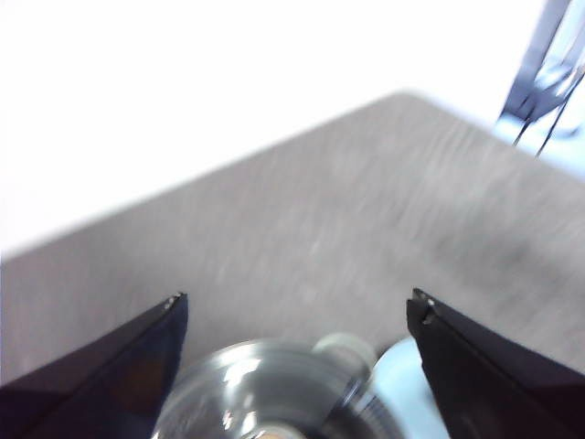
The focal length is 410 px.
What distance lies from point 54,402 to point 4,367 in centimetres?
56.5

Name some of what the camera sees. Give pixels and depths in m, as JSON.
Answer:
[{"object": "lid", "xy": [264, 384], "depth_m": 0.397}]

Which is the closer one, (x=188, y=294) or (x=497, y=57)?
(x=188, y=294)

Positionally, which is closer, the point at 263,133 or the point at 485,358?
the point at 485,358

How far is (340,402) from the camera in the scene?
383 mm

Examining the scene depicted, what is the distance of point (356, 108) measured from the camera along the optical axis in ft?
3.24

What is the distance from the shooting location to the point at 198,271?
2.056 ft

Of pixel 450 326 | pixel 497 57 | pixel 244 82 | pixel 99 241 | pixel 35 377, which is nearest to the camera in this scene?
pixel 35 377

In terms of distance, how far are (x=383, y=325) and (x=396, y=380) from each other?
0.08 m

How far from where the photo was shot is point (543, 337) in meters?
0.57

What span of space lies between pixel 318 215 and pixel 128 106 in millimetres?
352

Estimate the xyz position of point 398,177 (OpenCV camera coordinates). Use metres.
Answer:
(0.193, -0.082, 0.811)

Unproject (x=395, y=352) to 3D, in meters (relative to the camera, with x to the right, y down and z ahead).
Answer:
(0.122, 0.169, 0.532)

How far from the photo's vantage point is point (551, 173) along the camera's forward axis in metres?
0.84

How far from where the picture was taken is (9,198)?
0.60 m

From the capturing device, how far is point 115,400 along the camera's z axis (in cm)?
8.8

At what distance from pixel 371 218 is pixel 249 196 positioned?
22.2cm

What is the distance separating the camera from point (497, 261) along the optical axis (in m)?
0.67
